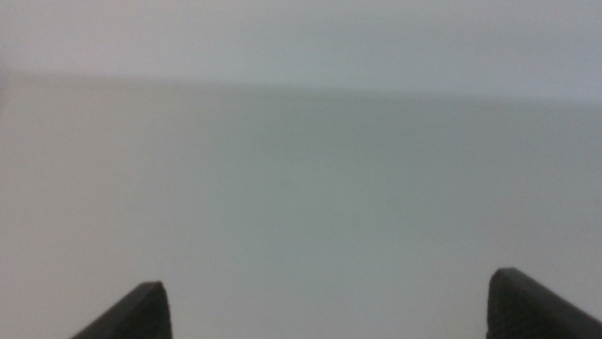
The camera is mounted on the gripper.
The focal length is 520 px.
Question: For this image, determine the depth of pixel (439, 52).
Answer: Pixel (439, 52) sits 0.557 m from the camera.

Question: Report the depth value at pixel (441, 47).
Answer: The distance from the camera to pixel (441, 47) is 0.553 m.

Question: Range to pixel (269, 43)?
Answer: The distance from the camera to pixel (269, 43) is 0.544 m.

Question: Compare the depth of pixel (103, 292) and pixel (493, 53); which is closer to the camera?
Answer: From the camera's viewpoint, the closer of pixel (103, 292) and pixel (493, 53) is pixel (103, 292).

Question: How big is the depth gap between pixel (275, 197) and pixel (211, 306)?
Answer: In this image, pixel (275, 197) is behind pixel (211, 306) by roughly 0.069 m.

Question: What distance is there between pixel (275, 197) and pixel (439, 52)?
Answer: A straight line from pixel (275, 197) to pixel (439, 52) would be 0.237 m long.

